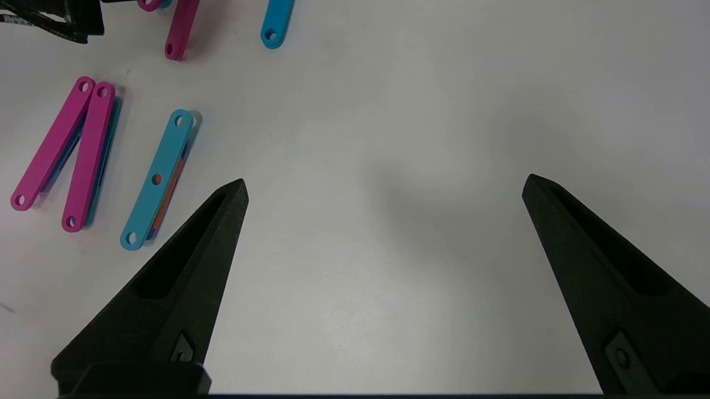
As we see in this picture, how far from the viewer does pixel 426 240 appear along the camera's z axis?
25.2cm

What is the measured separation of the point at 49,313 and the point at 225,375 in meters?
0.17

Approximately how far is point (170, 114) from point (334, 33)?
152 millimetres

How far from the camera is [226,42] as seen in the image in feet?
0.99

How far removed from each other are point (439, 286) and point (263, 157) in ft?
0.54

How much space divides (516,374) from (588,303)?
17.4 cm

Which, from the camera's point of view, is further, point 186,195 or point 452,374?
point 186,195

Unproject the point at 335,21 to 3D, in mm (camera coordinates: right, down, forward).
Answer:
(-18, -146, 286)

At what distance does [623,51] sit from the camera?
0.24 metres

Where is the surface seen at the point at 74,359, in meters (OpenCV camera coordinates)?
(-0.052, 0.029, 0.066)

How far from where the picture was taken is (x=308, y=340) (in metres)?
0.26

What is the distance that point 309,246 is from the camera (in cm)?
26.7

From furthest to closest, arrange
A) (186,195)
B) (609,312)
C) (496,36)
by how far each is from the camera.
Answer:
1. (186,195)
2. (496,36)
3. (609,312)

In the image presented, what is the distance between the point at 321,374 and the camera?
0.833 ft

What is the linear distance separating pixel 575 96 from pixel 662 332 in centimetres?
22.6

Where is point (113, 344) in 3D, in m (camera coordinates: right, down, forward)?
(-0.047, 0.027, 0.068)

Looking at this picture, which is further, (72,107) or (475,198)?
(72,107)

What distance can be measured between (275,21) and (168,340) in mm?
275

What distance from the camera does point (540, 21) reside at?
25.7cm

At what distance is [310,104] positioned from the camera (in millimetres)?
281

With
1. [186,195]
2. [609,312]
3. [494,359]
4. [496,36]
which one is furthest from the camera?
[186,195]

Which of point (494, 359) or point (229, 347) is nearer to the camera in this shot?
point (494, 359)

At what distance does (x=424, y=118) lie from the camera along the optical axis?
0.26 m
